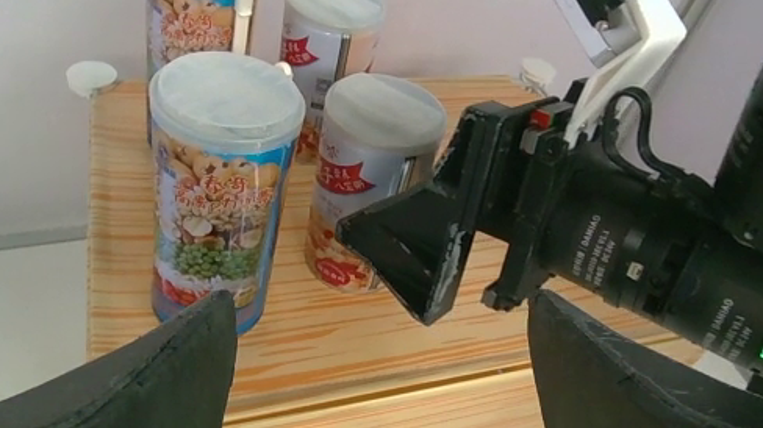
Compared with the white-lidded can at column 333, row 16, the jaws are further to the right in the image.
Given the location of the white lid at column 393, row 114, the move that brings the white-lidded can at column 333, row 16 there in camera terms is 3.7 centimetres right, 7.5 centimetres down and 6.4 centimetres back.
